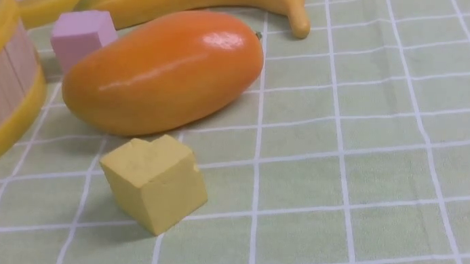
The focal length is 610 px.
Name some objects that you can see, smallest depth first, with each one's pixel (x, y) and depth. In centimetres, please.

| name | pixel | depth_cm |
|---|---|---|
| yellow cube | [159, 182] | 30.7 |
| orange papaya | [176, 70] | 36.1 |
| pink cube | [74, 35] | 41.8 |

